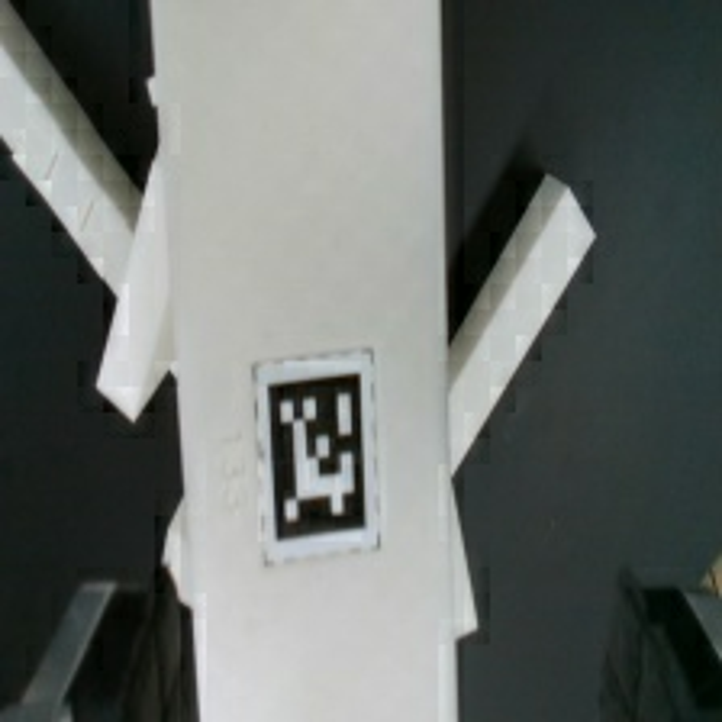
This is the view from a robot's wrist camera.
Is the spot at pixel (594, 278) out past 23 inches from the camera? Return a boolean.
False
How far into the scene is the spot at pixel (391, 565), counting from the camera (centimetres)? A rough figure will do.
Roughly 11 centimetres from the viewpoint.
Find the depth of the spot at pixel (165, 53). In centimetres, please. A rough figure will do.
Its depth is about 10 centimetres.
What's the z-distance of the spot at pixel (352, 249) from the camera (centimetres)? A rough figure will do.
11 centimetres or so.
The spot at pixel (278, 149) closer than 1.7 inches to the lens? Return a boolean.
False
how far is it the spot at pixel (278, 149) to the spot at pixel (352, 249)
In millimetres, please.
About 19 millimetres apart.
